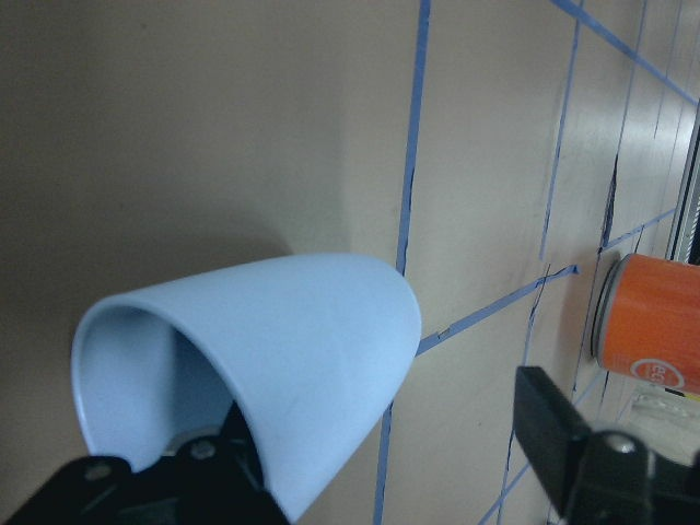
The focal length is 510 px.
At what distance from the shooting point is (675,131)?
95.1 centimetres

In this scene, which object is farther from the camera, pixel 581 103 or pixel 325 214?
pixel 581 103

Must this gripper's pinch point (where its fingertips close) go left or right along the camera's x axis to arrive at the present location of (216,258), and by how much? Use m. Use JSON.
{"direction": "left", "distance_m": 0.064}

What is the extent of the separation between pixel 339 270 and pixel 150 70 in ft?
0.280

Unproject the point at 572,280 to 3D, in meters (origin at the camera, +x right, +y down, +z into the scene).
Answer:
(0.247, 0.023, 0.591)

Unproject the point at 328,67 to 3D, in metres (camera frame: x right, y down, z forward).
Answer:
(-0.013, -0.081, 0.214)

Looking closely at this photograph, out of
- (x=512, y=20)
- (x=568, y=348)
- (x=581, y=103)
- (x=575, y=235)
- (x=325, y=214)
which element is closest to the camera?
(x=325, y=214)

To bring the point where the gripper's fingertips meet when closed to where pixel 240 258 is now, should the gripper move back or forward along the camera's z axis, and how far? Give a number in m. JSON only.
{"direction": "forward", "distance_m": 0.039}

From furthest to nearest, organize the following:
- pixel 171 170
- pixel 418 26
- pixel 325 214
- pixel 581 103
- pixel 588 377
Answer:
pixel 588 377
pixel 581 103
pixel 418 26
pixel 325 214
pixel 171 170

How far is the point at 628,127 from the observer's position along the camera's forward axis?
2.124ft

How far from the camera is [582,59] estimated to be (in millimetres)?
457

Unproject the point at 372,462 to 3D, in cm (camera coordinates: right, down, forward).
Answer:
(0.8, 12.3, 31.2)

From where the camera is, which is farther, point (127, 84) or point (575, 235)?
point (575, 235)

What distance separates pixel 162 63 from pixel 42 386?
0.103 metres

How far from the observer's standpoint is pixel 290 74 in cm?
19.8

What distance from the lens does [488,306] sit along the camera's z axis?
0.404 meters

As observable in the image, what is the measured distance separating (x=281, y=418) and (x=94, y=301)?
7.6cm

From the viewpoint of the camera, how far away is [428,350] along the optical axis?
1.109 ft

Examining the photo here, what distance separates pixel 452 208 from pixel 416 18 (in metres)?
0.116

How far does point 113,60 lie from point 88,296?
0.070m

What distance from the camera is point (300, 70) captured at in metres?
0.202

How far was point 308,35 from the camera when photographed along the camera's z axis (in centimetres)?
20.2

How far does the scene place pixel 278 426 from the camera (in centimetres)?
12.2

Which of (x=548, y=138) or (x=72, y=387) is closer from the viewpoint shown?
(x=72, y=387)

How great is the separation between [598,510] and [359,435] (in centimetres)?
9.1

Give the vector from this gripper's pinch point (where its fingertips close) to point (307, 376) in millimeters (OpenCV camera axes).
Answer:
(-25, -8, -25)

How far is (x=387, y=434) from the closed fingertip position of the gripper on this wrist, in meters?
0.175
